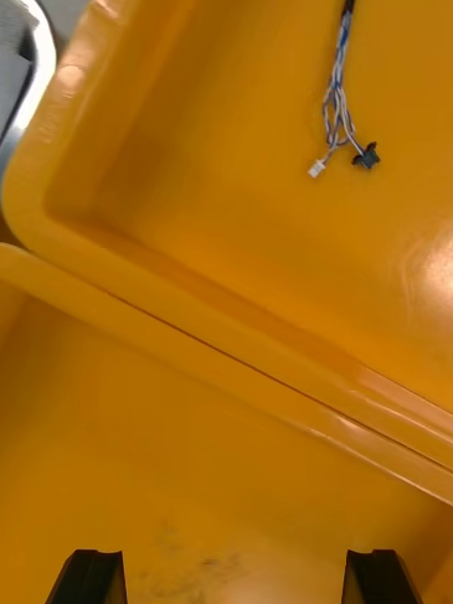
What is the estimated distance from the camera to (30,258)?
196 millimetres

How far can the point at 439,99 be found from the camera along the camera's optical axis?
26.1cm

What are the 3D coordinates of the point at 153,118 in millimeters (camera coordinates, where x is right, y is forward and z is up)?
(-37, 254, 93)

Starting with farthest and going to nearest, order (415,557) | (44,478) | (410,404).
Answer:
(415,557) > (44,478) > (410,404)

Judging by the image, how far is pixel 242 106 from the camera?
0.26 metres

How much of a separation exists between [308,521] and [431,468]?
0.10m

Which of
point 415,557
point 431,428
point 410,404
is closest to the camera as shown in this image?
point 431,428

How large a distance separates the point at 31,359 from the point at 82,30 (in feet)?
0.53

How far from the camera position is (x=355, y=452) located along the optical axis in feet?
0.71

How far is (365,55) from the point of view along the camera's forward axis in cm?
25.6

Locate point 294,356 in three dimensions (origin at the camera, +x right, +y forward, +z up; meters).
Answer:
(0.029, 0.210, -0.024)

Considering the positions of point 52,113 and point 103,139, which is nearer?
point 52,113

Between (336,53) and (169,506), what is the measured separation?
0.26m

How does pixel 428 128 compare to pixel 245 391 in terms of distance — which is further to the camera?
pixel 428 128

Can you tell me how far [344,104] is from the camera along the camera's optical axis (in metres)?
0.26

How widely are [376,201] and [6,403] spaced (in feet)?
0.75

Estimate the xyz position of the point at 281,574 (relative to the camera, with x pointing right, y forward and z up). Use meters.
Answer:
(0.034, 0.293, -0.169)

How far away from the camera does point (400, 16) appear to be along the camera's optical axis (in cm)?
25.5

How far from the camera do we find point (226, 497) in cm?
28.3

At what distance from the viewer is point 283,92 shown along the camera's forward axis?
256 millimetres

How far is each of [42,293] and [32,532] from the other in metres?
0.16

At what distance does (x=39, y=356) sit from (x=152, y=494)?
102 millimetres

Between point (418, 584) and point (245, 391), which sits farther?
point (418, 584)
